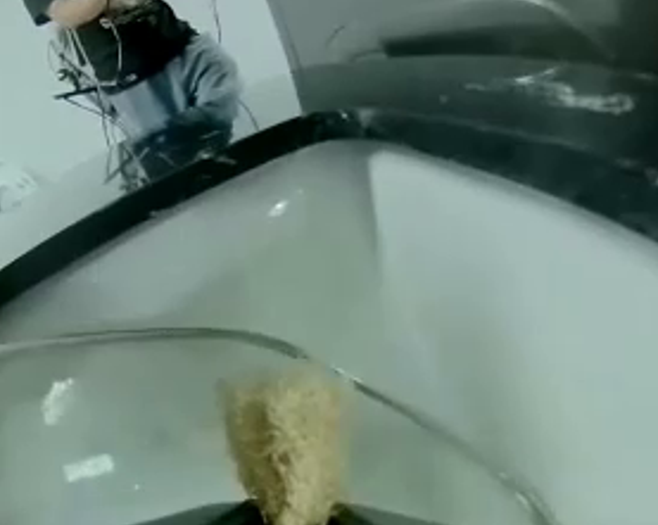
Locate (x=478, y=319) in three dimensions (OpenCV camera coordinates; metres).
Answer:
(0.056, 0.020, 0.129)

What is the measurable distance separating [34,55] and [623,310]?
2.04 meters

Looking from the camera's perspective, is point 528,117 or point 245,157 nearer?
point 528,117

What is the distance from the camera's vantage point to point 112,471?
0.402 feet

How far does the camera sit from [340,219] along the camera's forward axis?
0.17m

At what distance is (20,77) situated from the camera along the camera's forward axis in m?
1.25

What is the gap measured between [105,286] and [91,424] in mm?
63

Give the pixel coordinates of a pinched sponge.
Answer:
(290, 438)

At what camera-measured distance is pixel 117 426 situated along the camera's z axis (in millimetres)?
131

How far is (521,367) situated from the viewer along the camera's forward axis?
116mm

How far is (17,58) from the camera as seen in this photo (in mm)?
1228

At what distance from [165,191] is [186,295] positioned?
4.5cm

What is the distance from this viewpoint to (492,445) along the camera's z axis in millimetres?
136

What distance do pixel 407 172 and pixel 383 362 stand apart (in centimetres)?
8.4

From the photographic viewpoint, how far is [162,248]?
0.14m

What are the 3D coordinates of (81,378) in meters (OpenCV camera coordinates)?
(-0.110, 0.049, 0.133)

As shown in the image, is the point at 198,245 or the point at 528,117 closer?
the point at 528,117

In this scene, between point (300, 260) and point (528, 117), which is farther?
point (300, 260)
